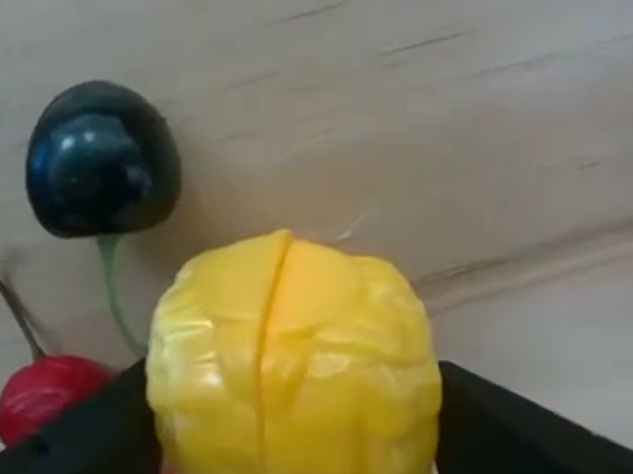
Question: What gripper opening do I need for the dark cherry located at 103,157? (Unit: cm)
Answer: 2.4 centimetres

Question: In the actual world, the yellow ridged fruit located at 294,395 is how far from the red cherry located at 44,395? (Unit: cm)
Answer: 5.1 centimetres

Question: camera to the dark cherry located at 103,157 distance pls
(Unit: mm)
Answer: 88 millimetres

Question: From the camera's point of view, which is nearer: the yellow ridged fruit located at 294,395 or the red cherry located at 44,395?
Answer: the yellow ridged fruit

